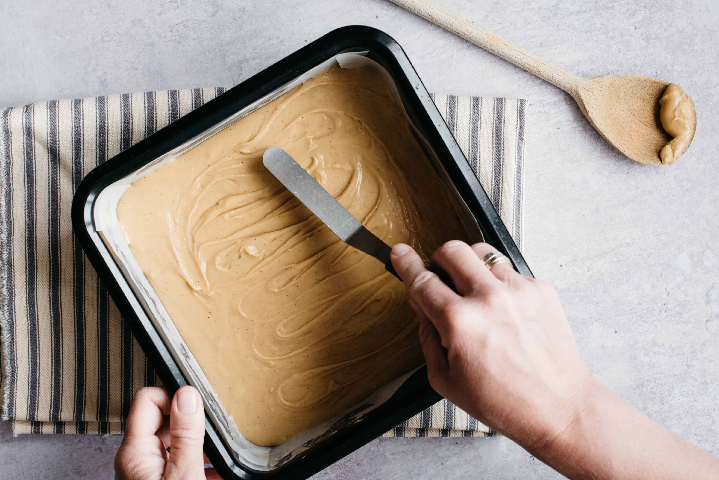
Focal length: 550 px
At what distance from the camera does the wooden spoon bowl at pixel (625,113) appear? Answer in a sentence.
Its depth is about 39 centimeters.

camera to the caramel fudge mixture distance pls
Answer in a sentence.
It's 32 centimeters away.

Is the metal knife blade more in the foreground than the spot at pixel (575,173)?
yes

